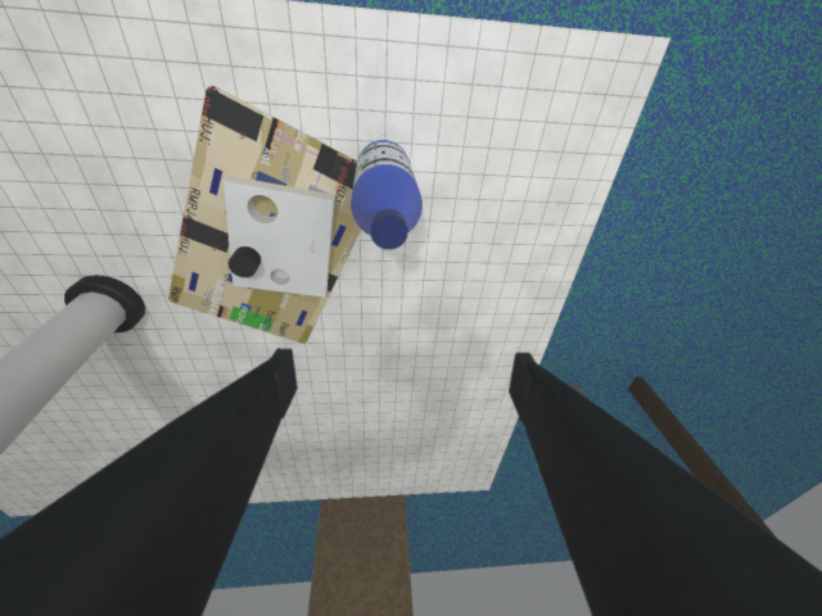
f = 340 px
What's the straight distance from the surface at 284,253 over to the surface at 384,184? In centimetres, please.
22.4
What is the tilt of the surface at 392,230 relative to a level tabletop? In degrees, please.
0
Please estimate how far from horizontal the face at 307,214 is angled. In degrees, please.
0
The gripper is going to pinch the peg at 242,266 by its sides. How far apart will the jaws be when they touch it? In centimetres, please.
3.4
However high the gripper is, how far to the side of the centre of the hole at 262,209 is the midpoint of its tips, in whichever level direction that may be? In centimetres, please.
15.9
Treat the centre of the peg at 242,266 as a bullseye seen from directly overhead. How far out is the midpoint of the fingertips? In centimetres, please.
21.9
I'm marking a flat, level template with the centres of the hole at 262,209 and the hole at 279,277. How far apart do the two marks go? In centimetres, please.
9.7
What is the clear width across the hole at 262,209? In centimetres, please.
3.6
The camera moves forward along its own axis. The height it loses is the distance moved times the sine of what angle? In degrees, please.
54
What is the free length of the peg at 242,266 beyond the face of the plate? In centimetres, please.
2.4
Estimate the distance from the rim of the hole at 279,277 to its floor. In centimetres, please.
1.8
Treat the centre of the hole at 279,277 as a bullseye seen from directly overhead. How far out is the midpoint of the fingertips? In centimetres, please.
21.1
